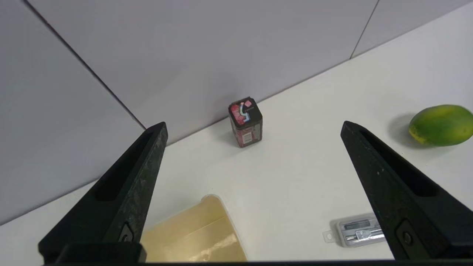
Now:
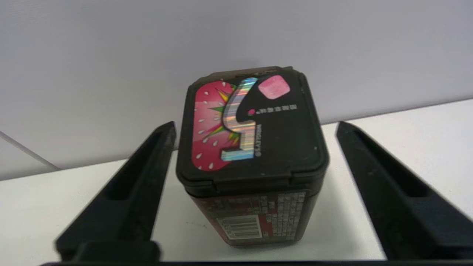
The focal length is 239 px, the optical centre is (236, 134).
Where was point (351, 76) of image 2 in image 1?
[266, 84]
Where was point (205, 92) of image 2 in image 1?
[233, 108]
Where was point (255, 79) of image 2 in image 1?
[243, 102]
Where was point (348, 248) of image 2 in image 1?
[276, 139]
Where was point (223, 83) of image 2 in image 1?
[235, 105]
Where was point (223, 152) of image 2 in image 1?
[243, 120]
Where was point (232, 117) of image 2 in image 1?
[241, 112]
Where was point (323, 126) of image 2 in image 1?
[261, 101]
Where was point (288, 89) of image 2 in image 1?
[251, 103]
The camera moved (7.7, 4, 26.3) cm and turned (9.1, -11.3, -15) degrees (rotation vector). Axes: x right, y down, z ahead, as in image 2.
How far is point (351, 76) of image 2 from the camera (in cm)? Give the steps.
In image 1: (266, 84)
Lens distortion: small
With the camera's turn undone = (266, 84) rotated by (-9.1, 11.3, 15) degrees = (322, 137)
Shift in y = 137 - 76 = 61 px
Pixels from centre = 137 - 134 = 3 px
Depth = (focal length × move down - pixels from centre × move ahead) / shift = (239 × 4 - 3 × 26.3) / 61 = (956 - 78.9) / 61 = 877.1 / 61 = 14.4 cm
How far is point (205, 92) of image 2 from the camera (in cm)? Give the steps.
In image 1: (233, 108)
Lens distortion: small
With the camera's turn undone = (233, 108) rotated by (-9.1, 11.3, 15) degrees = (282, 152)
Shift in x = 282 - 205 = 77 px
Pixels from centre = 282 - 236 = 46 px
Depth = (focal length × move right - pixels from centre × move ahead) / shift = (239 × 7.7 - 46 × 26.3) / 77 = (1840.3 - 1209.8) / 77 = 630.5 / 77 = 8.2 cm
